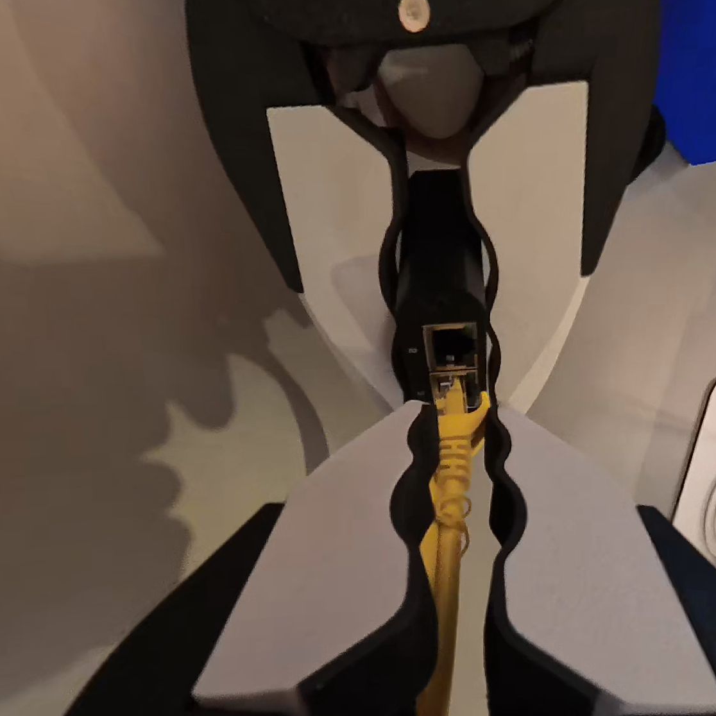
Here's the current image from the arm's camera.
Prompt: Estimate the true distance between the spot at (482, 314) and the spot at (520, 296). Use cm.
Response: approximately 1.7 centimetres

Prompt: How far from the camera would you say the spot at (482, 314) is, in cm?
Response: approximately 12.2 centimetres

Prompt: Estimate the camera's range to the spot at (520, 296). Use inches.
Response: approximately 5.2 inches

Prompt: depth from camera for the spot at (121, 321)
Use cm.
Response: approximately 21.6 centimetres

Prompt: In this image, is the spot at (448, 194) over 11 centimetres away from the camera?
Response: yes

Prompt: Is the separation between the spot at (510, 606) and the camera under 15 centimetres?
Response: yes

